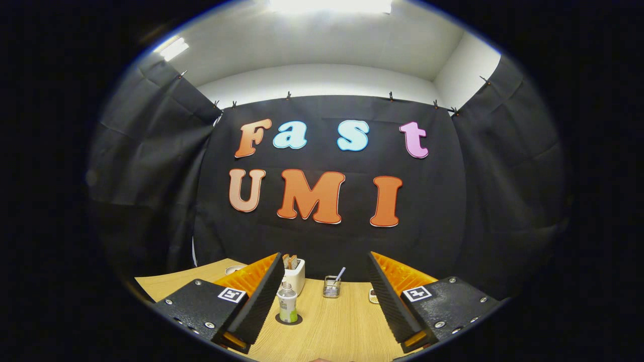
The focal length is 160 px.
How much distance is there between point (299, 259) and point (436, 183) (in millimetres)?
853

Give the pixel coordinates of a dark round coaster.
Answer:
[298,321]

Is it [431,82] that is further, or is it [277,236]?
[431,82]

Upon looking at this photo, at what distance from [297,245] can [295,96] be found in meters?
1.315

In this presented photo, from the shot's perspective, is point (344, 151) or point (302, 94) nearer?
point (344, 151)

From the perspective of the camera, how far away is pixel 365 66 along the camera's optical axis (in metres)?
1.484

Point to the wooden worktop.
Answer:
[342, 327]

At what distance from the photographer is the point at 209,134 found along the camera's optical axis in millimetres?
1110

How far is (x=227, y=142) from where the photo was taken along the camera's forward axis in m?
1.065

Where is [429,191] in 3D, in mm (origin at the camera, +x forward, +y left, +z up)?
(766, -553, -29)

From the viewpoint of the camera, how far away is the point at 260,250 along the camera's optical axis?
83.1 centimetres

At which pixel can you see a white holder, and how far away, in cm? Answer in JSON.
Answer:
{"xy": [293, 275], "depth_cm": 52.7}

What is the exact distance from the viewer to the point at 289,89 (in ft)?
4.244

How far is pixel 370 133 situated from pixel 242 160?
833mm

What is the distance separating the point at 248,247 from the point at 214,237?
0.304 m

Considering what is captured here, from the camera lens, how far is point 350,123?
930mm

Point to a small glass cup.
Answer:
(331,286)

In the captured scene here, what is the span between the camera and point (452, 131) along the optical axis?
2.801 ft

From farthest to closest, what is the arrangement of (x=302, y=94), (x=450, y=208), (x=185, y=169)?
(x=302, y=94) > (x=185, y=169) > (x=450, y=208)

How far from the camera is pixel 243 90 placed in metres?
1.341

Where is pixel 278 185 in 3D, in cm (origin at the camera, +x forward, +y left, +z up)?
(88.7, 26.6, 0.9)
